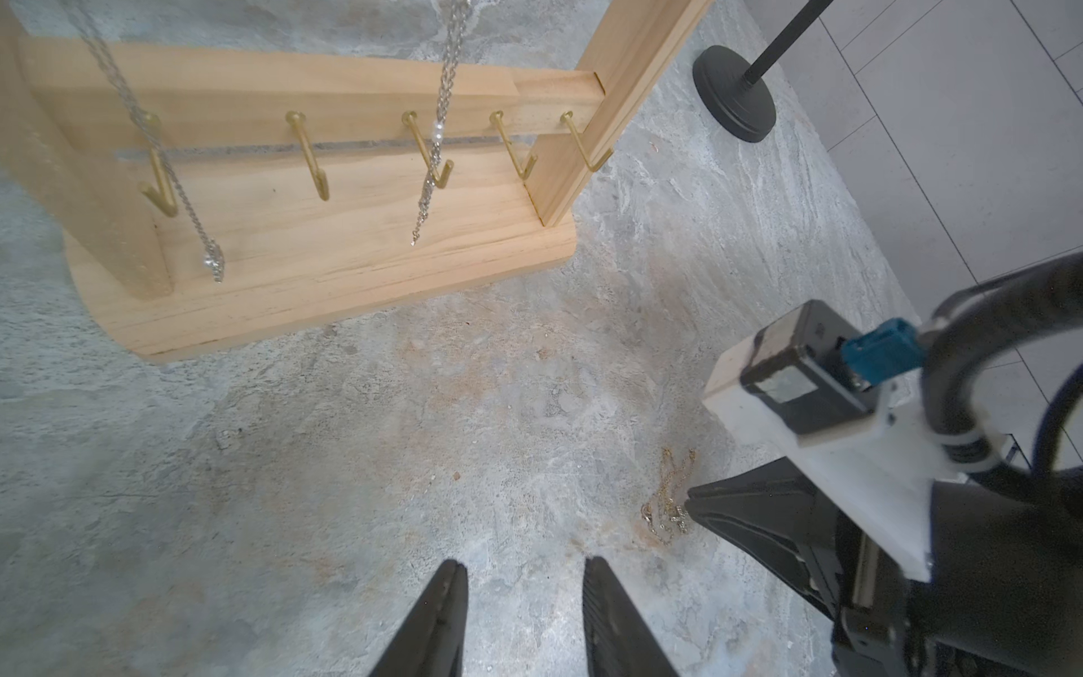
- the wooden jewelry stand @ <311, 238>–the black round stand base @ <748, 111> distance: 46 cm
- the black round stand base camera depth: 42 cm
